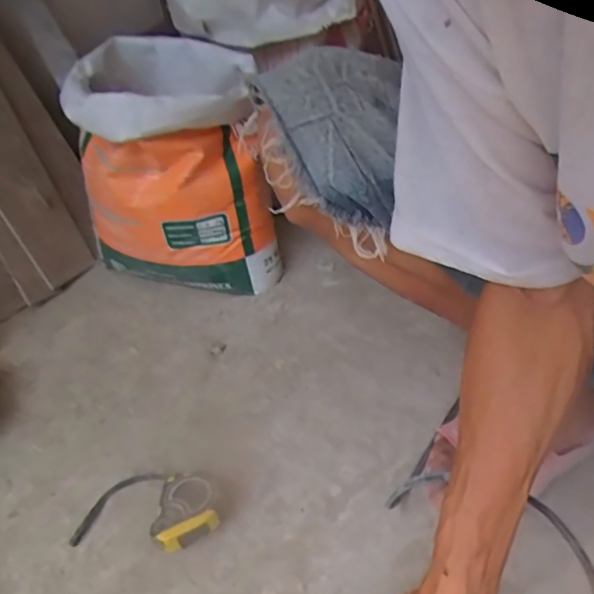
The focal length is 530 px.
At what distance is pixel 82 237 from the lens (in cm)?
90.9

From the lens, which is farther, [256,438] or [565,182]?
[256,438]

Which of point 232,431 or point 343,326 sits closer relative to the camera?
point 232,431

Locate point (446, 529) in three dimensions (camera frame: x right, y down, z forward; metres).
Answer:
(0.097, 0.150, 0.342)

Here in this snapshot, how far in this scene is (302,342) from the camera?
737 mm

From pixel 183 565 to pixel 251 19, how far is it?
0.663 m

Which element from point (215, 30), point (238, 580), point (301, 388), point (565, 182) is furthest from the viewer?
point (215, 30)

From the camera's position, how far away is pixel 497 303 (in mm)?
340

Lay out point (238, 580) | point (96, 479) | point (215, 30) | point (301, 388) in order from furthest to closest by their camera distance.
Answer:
point (215, 30) → point (301, 388) → point (96, 479) → point (238, 580)

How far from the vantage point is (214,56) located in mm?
711

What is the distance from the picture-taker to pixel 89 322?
769mm

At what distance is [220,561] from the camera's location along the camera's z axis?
1.577ft

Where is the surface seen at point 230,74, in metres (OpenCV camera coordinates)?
(-0.085, -0.286, 0.679)

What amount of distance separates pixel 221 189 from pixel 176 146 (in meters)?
0.080

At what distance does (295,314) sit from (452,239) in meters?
0.462

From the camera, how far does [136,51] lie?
77.1 cm

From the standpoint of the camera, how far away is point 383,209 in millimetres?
363

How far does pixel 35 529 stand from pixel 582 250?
55.1cm

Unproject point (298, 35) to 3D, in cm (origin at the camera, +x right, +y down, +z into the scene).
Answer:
(0.1, -35.8, 72.3)

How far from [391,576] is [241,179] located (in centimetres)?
49.6

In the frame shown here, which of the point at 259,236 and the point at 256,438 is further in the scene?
the point at 259,236

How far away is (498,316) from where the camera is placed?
0.340m

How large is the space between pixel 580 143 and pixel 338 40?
64.5cm
